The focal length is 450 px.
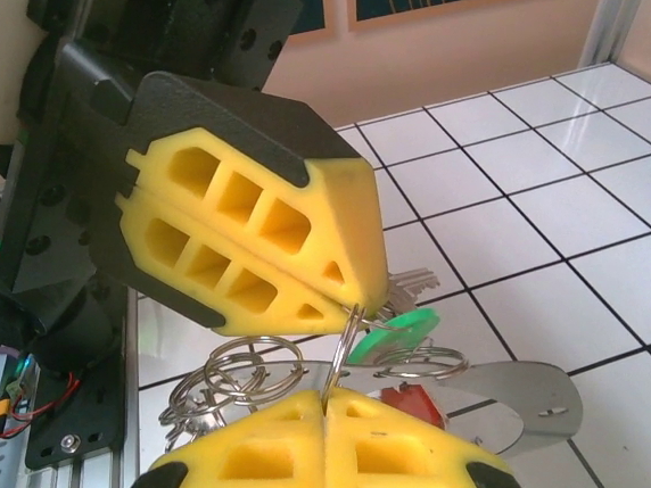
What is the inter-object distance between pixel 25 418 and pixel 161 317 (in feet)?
0.421

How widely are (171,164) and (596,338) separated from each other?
380 millimetres

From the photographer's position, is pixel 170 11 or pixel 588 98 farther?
pixel 588 98

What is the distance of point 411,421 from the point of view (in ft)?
0.245

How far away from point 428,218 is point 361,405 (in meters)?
0.413

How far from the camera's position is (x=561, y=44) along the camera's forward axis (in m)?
0.696

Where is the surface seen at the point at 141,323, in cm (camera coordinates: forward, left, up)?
(41.2, 17.1, -7.4)

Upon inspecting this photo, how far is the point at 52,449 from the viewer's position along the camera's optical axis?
32.9 centimetres

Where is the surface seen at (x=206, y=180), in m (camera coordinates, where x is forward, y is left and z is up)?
(0.104, 0.028, 0.015)

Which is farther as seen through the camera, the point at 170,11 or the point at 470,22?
the point at 470,22

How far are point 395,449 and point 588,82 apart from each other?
72.3 cm

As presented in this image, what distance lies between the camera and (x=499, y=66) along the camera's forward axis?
2.245 feet

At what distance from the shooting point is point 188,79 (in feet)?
0.306

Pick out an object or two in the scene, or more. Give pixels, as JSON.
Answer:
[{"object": "keys", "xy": [405, 327]}]

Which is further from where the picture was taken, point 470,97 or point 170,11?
point 470,97

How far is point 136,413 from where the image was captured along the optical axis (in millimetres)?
352

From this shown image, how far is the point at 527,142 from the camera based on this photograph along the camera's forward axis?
21.81 inches

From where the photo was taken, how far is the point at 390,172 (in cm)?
53.7
